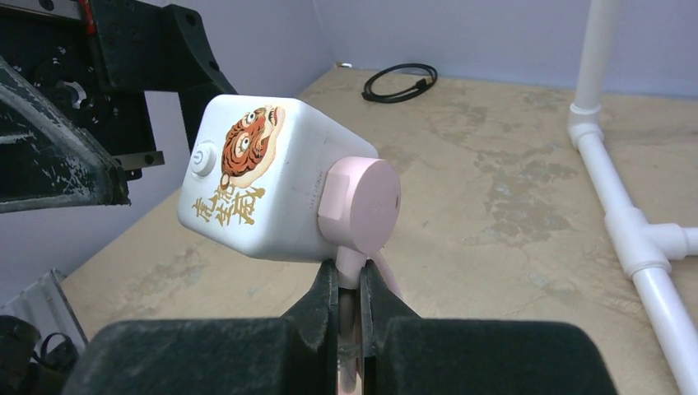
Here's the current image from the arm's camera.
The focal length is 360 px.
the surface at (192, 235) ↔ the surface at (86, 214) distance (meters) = 0.204
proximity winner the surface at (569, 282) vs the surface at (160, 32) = surface at (160, 32)
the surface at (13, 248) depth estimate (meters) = 0.547
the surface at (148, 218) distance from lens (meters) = 0.639
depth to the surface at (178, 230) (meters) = 0.586
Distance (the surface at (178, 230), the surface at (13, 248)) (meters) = 0.242
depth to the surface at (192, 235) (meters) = 0.565
